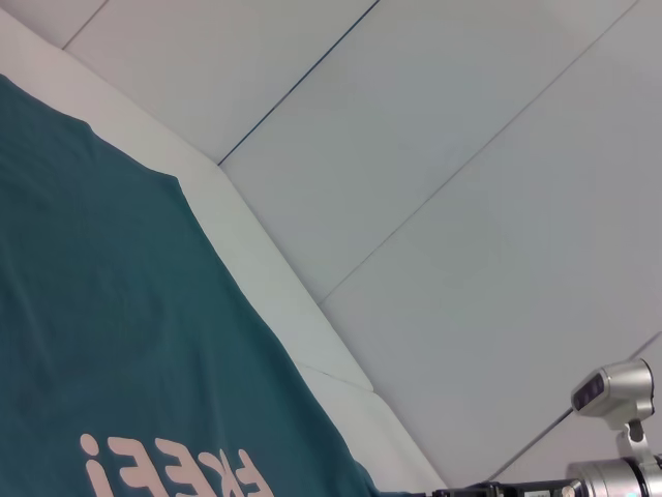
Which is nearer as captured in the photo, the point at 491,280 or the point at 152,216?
the point at 152,216

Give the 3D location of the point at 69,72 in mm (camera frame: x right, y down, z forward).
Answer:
(-349, -247, 875)

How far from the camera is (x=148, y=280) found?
1.853ft

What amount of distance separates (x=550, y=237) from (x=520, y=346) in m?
0.159

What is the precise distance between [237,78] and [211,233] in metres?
0.403

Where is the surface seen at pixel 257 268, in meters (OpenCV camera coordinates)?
(-0.096, 0.022, 0.898)

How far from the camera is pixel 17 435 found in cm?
30.5

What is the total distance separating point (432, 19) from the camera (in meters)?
1.078

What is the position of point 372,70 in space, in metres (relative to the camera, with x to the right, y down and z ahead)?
(0.086, -0.322, 1.119)

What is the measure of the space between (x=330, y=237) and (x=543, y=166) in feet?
1.176

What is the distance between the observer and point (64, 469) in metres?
0.314

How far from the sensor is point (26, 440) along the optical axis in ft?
1.007

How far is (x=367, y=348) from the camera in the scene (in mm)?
978

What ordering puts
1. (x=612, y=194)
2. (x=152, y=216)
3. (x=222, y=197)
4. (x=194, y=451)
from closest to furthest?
(x=194, y=451)
(x=152, y=216)
(x=612, y=194)
(x=222, y=197)

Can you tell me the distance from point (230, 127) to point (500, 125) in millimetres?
504

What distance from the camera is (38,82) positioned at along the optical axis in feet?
2.423

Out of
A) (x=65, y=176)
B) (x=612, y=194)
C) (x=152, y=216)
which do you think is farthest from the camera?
(x=612, y=194)

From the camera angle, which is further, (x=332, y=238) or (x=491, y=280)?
(x=332, y=238)

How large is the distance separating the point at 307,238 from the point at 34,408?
2.581ft

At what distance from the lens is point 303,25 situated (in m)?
1.126

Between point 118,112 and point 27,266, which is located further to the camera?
point 118,112

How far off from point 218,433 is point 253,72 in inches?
32.30

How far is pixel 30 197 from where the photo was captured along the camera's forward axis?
1.651 feet
